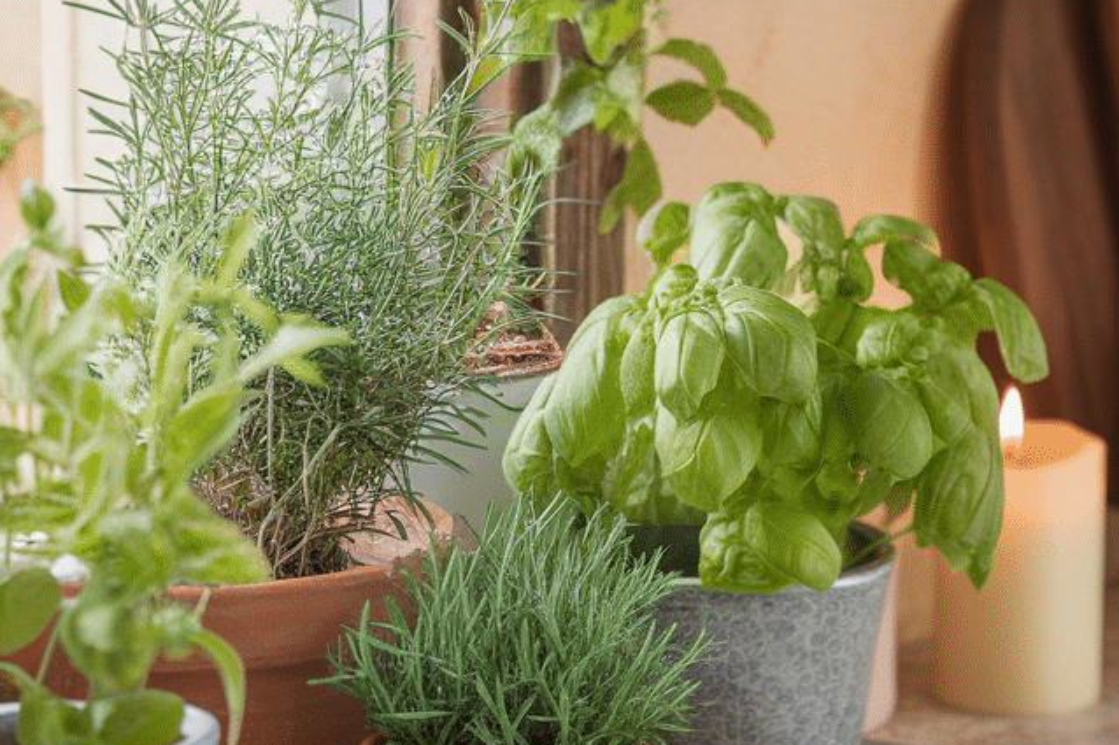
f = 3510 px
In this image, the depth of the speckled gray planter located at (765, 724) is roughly 1.33m.
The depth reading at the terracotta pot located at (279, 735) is 1.23m.
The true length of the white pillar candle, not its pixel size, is 0.14m.
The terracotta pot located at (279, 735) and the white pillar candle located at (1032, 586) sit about 0.56m from each other.
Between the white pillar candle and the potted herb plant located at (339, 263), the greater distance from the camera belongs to the white pillar candle.
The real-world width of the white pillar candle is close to 0.08m.
